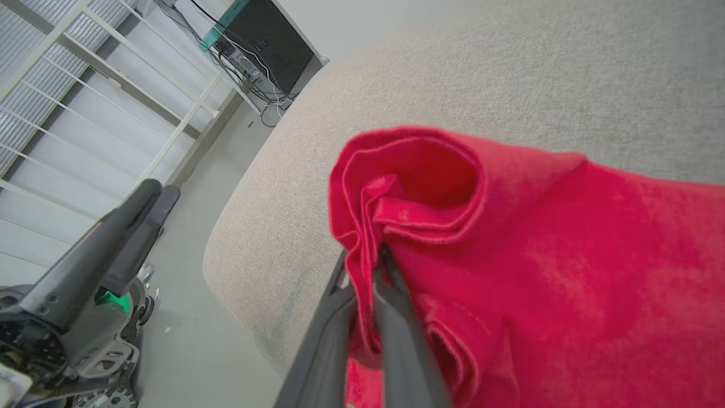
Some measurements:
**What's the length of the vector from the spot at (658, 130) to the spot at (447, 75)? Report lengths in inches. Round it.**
7 in

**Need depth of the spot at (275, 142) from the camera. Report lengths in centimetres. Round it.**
48 cm

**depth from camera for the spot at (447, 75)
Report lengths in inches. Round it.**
11 in

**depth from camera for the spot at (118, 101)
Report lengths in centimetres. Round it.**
188 cm

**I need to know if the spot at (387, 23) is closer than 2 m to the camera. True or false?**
True

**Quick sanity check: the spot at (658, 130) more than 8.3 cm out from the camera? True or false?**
True

